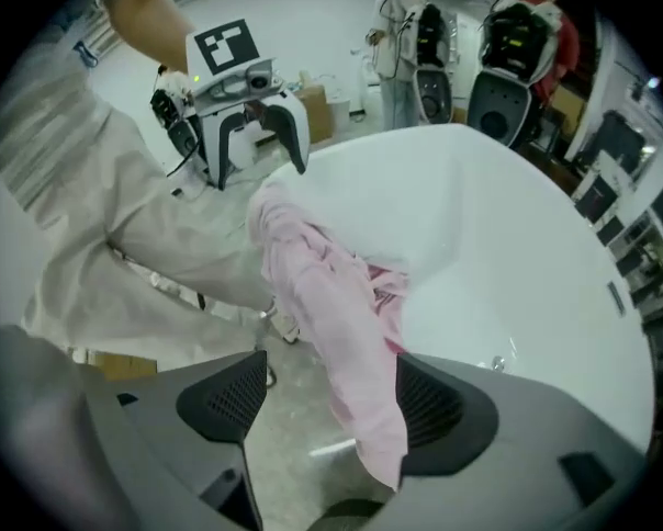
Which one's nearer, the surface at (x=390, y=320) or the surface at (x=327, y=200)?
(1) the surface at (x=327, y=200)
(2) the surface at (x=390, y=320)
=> 1
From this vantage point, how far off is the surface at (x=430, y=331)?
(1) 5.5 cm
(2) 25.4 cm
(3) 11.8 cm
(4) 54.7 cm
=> 4
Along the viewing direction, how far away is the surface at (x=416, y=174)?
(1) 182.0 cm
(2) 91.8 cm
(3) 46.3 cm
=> 3
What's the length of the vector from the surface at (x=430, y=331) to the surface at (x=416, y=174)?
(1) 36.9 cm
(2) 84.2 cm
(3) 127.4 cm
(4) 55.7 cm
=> 4
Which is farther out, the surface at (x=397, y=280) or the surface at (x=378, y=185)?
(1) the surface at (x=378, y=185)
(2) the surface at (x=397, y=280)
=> 2
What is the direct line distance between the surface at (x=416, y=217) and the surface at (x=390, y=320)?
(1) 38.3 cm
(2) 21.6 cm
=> 1
